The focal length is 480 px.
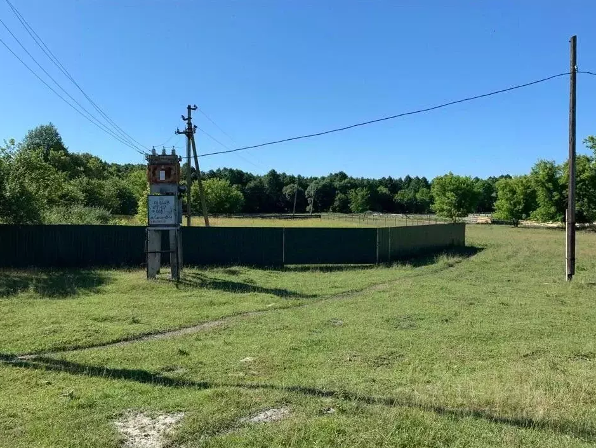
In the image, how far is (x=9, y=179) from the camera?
54.1 ft

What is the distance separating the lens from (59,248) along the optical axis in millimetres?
17847

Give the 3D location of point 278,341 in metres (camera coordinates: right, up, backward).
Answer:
(-0.32, -1.89, -7.71)

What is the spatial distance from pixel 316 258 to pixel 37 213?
10.8 meters

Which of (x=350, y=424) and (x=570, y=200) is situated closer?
(x=350, y=424)

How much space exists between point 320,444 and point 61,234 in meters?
16.9

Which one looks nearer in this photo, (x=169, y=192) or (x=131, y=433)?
(x=131, y=433)

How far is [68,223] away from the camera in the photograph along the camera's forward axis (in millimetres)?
22401

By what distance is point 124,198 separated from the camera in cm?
6556

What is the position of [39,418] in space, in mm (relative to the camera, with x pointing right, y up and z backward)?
(-2279, -1709, -4220)

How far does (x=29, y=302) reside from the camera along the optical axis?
1102cm

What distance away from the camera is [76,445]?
12.0 feet

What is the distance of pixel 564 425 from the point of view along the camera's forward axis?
412 centimetres

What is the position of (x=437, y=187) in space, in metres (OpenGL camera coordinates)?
(20.86, 5.52, -71.89)

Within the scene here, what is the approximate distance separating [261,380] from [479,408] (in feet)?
7.79

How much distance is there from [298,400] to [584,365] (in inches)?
169

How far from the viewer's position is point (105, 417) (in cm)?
428

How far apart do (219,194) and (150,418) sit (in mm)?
74255

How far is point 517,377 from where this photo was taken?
19.1 feet

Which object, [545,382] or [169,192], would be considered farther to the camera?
[169,192]

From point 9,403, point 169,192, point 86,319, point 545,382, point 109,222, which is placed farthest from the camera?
point 109,222

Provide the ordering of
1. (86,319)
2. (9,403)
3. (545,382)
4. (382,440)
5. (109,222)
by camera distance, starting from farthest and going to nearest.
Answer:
(109,222), (86,319), (545,382), (9,403), (382,440)

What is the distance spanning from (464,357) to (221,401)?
3931 millimetres
